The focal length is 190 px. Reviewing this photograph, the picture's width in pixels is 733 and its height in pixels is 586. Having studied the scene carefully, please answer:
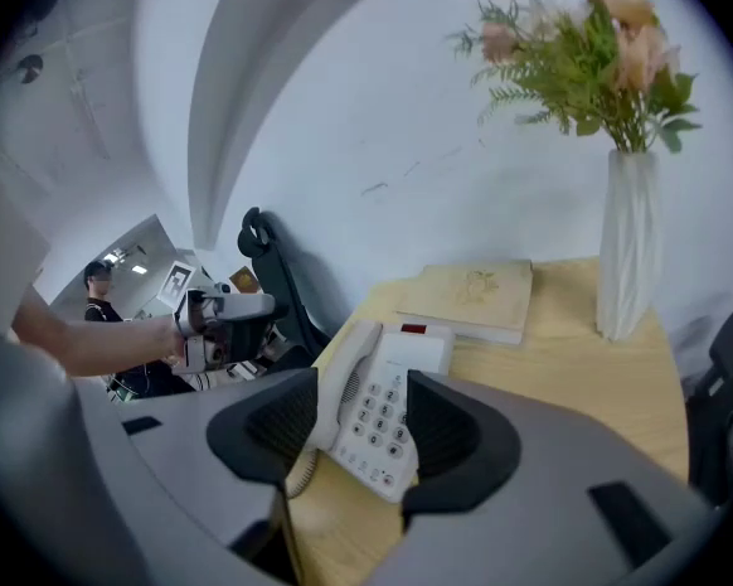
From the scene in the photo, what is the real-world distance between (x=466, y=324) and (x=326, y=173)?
0.464m

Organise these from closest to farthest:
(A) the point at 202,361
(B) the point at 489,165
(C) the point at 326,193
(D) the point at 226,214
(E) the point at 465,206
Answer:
(A) the point at 202,361, (B) the point at 489,165, (E) the point at 465,206, (C) the point at 326,193, (D) the point at 226,214

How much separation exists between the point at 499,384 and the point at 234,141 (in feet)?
3.295

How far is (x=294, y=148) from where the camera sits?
422mm

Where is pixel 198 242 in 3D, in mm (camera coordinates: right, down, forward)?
(-1680, -479, 1497)

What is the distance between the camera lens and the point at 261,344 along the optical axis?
0.826 feet

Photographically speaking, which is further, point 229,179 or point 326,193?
point 229,179

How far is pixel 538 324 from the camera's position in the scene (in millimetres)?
222

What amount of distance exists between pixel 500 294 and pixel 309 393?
0.286 metres

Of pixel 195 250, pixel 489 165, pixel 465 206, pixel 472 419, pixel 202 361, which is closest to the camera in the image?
pixel 472 419

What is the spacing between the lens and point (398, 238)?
45.0 cm

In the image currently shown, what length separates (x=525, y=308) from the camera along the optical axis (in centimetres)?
21.1

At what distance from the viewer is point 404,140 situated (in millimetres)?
290

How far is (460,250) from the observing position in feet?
1.240

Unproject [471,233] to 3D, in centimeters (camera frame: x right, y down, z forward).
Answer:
(21.1, -11.7, 34.2)

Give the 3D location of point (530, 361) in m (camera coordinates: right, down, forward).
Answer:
(0.212, 0.091, 0.196)

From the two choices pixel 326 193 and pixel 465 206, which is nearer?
pixel 465 206

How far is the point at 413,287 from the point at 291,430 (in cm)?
35.0

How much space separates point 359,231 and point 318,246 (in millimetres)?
218

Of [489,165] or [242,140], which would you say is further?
[242,140]

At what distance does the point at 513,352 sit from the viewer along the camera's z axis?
220 mm

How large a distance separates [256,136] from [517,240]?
0.774 m

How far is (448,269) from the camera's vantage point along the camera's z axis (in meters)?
0.374
